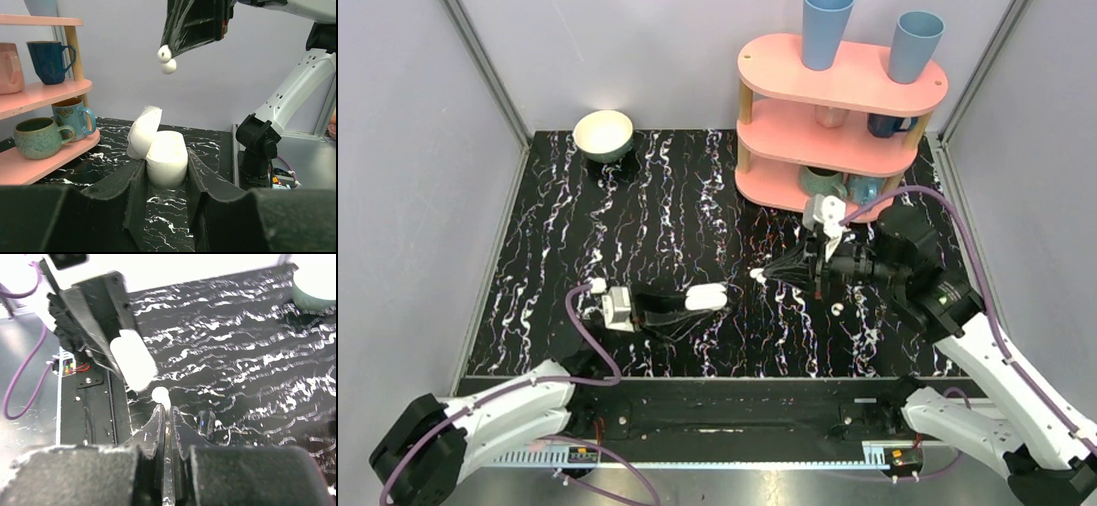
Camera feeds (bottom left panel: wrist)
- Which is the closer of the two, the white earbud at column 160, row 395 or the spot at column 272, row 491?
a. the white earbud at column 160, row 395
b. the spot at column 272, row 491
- b
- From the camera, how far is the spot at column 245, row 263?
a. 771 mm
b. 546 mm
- a
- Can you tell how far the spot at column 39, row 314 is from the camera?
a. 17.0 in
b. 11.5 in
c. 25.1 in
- a
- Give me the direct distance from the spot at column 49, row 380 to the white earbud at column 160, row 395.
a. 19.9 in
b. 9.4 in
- a
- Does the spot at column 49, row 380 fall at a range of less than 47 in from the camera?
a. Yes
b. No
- a
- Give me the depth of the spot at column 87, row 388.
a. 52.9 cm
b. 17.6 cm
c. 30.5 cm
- a
